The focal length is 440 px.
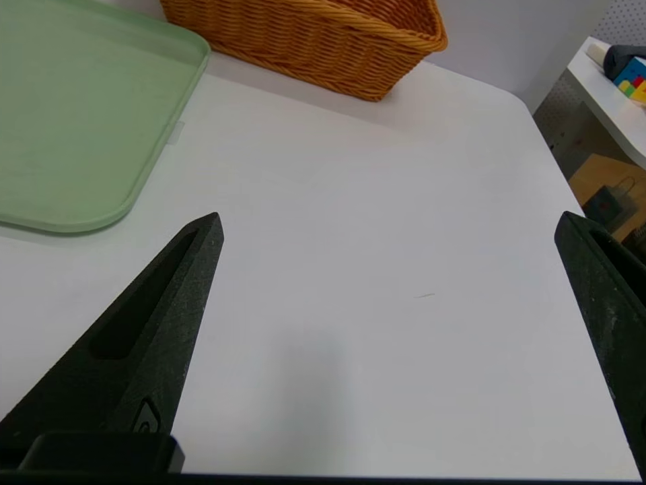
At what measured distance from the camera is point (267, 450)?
0.204 metres

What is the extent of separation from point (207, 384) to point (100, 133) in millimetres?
199

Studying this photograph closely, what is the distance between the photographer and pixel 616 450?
0.836 ft

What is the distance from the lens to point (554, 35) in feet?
1.811

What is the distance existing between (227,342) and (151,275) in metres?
0.149

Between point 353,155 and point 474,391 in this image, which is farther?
point 353,155

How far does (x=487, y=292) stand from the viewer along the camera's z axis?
31.7 centimetres

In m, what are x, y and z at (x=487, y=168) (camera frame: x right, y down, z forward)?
(0.170, -0.076, 0.441)

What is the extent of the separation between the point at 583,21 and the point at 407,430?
0.571 meters

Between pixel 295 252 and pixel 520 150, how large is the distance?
33.8cm

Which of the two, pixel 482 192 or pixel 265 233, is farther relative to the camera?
pixel 482 192

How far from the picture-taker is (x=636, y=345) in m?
0.079

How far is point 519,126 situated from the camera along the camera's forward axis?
0.535m

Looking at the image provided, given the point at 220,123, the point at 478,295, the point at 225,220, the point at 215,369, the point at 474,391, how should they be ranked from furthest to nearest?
the point at 220,123
the point at 478,295
the point at 225,220
the point at 474,391
the point at 215,369

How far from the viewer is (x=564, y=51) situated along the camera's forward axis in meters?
0.566

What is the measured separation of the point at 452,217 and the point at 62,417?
340 millimetres

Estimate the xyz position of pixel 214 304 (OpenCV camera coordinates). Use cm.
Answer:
(-6.0, 3.5, 24.8)

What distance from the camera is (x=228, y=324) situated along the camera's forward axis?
0.794 feet

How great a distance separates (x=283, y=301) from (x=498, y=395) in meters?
0.143

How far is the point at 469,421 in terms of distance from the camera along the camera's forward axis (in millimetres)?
242

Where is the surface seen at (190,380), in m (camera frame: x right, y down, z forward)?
(-0.065, 0.067, 0.216)

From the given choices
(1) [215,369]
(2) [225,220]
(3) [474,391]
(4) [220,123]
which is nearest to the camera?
(1) [215,369]

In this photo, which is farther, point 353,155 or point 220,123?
point 353,155
